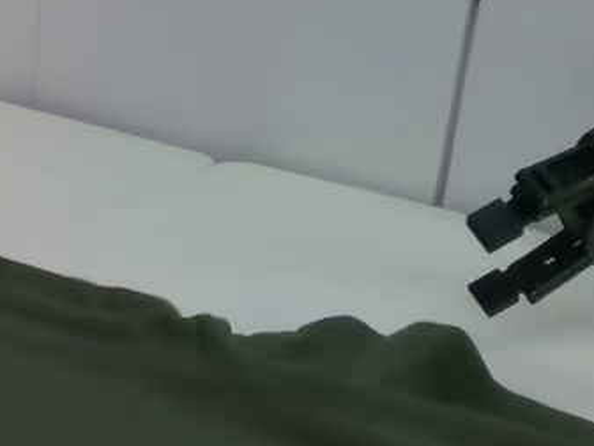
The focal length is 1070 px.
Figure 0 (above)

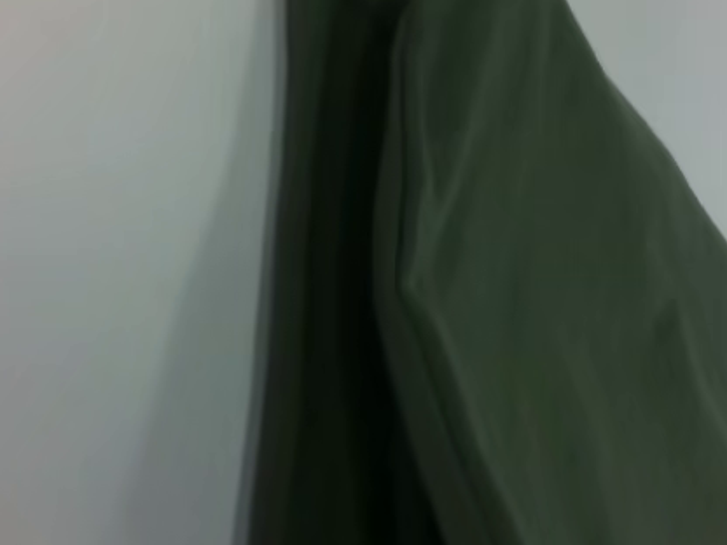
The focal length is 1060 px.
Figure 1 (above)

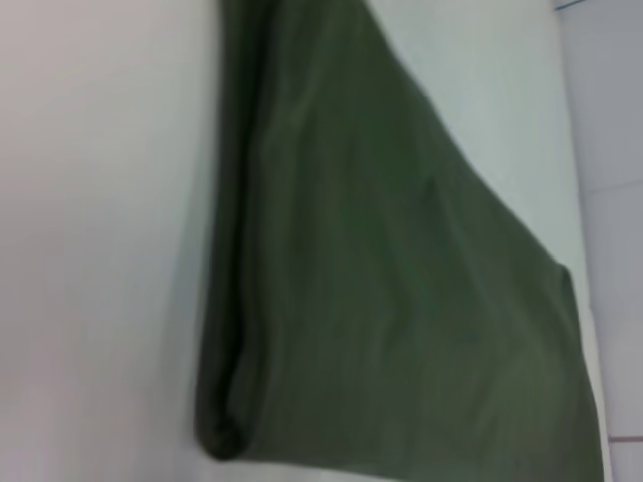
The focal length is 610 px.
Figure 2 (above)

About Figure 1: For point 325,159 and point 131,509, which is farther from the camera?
point 325,159
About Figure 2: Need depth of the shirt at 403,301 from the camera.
330 millimetres
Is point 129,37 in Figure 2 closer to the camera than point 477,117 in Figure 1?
yes
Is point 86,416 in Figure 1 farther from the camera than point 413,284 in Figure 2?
no
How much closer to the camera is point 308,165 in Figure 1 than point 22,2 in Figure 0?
697 millimetres
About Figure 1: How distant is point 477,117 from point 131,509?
158 millimetres
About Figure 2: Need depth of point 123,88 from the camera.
192 millimetres
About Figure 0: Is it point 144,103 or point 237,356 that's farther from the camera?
point 144,103
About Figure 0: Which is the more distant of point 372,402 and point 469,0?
point 469,0
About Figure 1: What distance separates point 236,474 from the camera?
190 millimetres
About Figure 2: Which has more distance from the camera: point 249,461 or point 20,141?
point 249,461
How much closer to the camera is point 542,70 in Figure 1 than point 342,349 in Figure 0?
199 millimetres
